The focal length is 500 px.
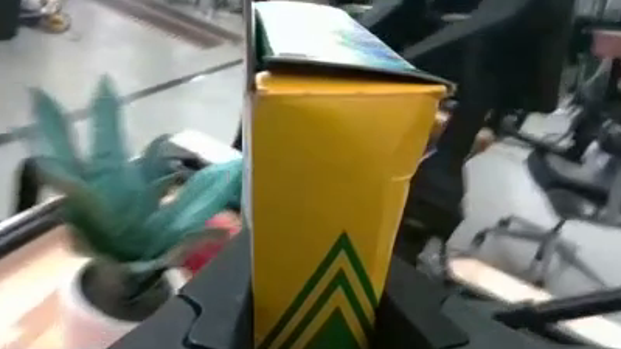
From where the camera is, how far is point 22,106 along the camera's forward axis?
2630 millimetres

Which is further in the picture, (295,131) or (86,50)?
(86,50)

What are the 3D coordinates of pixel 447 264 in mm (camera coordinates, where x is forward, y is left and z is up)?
(704, -184, -122)

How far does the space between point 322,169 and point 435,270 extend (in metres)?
0.645

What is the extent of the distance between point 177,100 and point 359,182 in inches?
139.12

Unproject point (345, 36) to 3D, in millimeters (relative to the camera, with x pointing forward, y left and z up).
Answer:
(92, -6, 25)

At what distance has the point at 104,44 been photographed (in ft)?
13.120

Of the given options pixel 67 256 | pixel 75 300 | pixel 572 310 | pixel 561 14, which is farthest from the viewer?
pixel 572 310

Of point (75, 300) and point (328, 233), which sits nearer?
point (328, 233)

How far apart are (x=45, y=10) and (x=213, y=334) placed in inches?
179.08

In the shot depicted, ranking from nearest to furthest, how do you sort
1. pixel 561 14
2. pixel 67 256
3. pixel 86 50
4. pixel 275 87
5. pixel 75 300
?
pixel 275 87 → pixel 561 14 → pixel 75 300 → pixel 67 256 → pixel 86 50

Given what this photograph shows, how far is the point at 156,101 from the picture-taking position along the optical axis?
3.317 meters

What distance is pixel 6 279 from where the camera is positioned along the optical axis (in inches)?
18.17

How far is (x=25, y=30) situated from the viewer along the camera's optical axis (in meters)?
3.701

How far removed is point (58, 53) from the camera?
3.500 metres

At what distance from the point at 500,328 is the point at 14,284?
50.9 centimetres

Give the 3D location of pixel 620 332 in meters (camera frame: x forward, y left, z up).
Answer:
(0.752, -0.432, -0.222)

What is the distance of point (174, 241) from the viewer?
0.355 meters

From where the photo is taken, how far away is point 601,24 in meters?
0.231

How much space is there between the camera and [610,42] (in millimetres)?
227

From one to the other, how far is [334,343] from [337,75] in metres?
0.042

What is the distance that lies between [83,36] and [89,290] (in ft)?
13.667

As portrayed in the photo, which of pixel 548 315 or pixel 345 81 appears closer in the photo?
pixel 345 81
